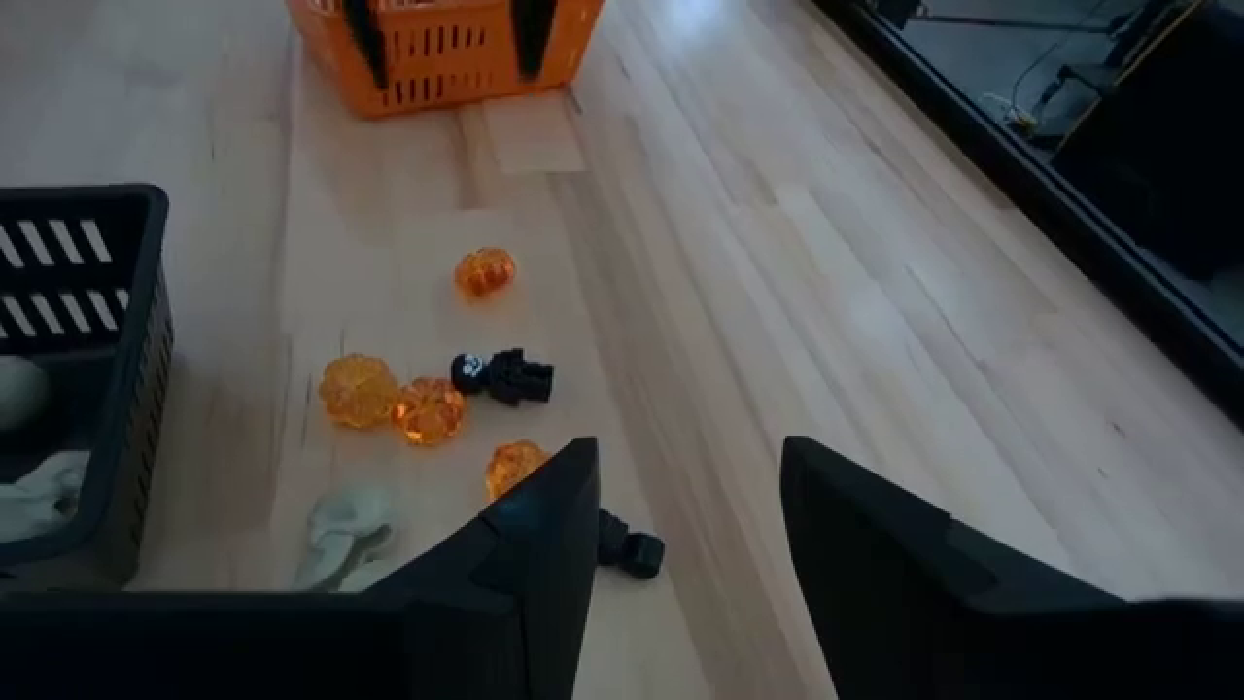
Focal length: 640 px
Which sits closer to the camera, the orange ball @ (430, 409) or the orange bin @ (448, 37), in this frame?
orange ball
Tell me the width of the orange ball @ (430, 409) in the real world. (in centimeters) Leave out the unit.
2.2
